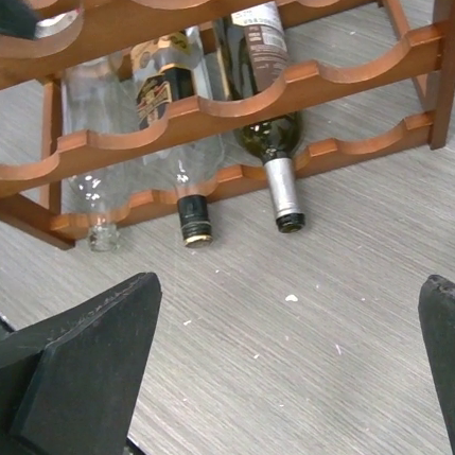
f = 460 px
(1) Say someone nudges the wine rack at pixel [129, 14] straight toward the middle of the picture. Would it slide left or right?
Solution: right
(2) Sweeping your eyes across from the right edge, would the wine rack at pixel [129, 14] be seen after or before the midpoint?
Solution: after
